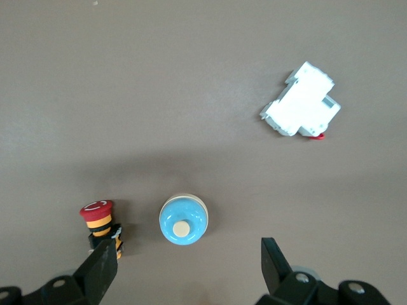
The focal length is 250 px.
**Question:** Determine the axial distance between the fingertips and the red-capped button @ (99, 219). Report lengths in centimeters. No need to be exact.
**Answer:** ~13 cm.

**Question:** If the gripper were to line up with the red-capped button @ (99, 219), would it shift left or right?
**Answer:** Left.

